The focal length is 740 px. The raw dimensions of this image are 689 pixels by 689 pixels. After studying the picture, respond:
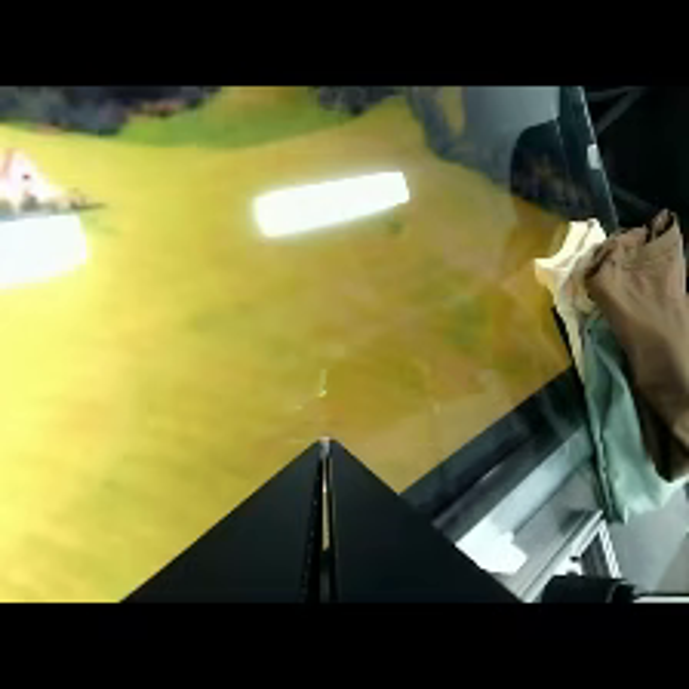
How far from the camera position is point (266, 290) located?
1.991ft

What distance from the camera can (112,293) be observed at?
500 mm

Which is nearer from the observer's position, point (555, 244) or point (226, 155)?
point (226, 155)

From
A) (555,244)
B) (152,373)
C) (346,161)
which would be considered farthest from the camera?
(555,244)

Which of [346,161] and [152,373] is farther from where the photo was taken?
[346,161]

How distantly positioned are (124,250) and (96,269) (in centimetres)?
2.6

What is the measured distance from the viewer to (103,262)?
498 mm

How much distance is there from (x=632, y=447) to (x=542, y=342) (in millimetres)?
183

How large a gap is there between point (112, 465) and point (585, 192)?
0.90m

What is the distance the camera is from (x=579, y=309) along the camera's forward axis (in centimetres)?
91.3

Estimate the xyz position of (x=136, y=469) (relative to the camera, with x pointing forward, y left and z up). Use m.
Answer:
(0.496, 0.124, -0.076)

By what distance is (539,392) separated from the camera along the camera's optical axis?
92.0 cm

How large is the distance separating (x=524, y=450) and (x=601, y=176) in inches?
21.49

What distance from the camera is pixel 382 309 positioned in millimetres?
718

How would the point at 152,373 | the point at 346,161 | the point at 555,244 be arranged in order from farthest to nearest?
the point at 555,244, the point at 346,161, the point at 152,373

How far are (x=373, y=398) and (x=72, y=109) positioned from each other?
1.163 feet

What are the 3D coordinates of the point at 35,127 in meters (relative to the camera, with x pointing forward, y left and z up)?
(0.477, 0.185, 0.148)

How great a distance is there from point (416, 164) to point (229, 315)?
33.4 cm

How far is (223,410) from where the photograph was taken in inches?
21.90

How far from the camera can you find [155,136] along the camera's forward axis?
1.791ft

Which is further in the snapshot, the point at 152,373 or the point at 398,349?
the point at 398,349

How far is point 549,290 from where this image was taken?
38.11 inches

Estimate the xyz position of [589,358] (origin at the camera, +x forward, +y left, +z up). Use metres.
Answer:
(0.930, -0.337, -0.003)
